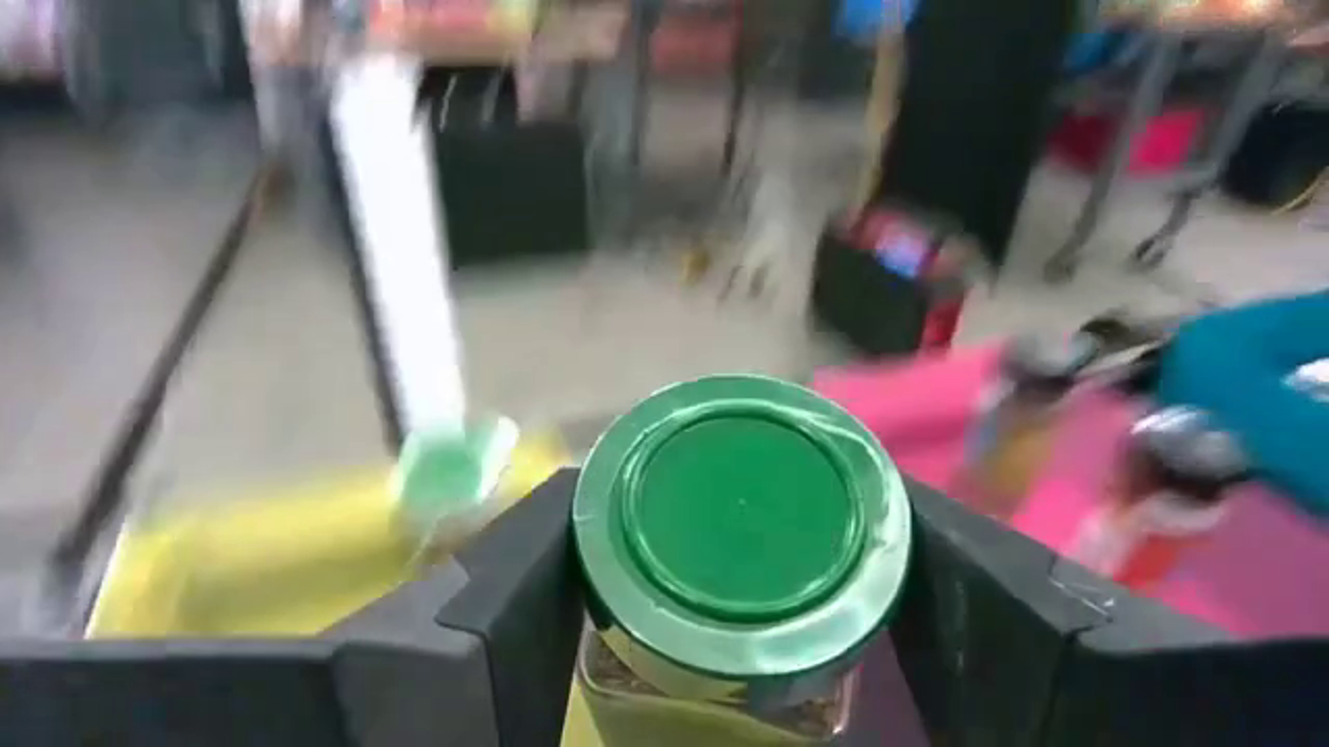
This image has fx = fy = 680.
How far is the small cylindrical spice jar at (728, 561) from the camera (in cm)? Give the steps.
True size ≈ 3.9 cm
Edges: (582, 561), (906, 561)
Size in the image = 906 - 582 = 324 px
Depth = focal length × true size / size in the image = 680 × 3.9 / 324 = 8.2 cm
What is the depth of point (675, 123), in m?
4.219
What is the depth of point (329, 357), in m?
2.092
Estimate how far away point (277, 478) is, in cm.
160.6
